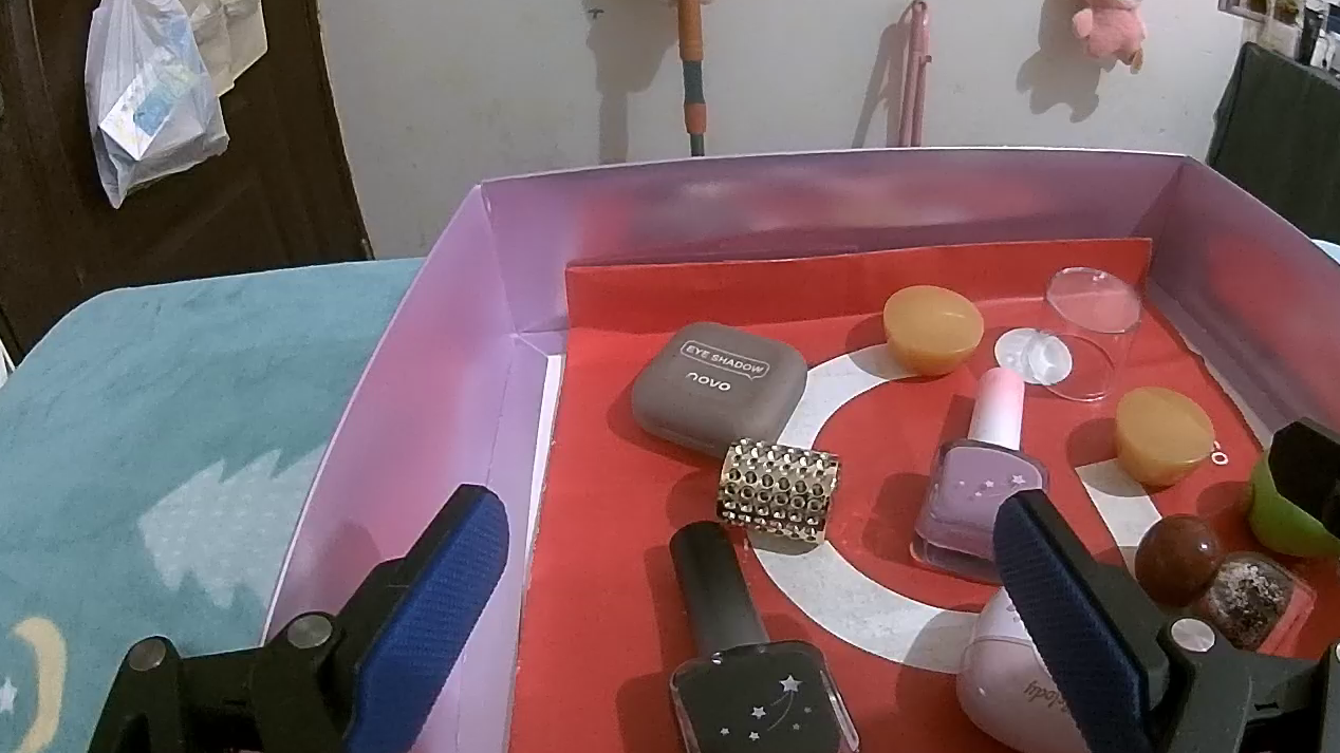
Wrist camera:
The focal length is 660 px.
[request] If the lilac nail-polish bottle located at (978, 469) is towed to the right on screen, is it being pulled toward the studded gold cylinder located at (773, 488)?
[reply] no
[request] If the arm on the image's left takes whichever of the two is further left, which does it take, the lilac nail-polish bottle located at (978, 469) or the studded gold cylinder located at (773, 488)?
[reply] the studded gold cylinder
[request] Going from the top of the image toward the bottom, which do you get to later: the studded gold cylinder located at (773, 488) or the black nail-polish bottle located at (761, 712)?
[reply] the black nail-polish bottle
